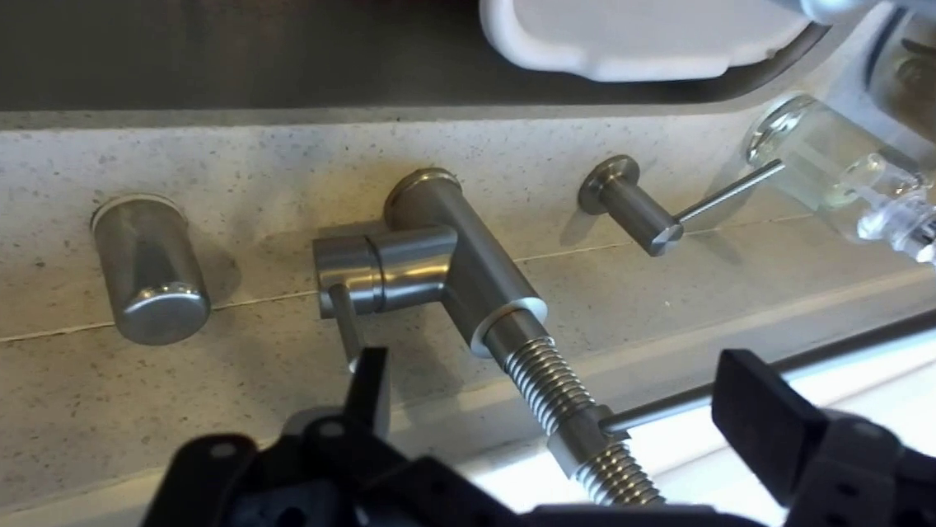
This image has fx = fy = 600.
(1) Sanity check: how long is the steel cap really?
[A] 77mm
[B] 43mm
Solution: A
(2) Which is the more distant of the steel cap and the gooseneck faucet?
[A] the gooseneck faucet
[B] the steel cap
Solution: A
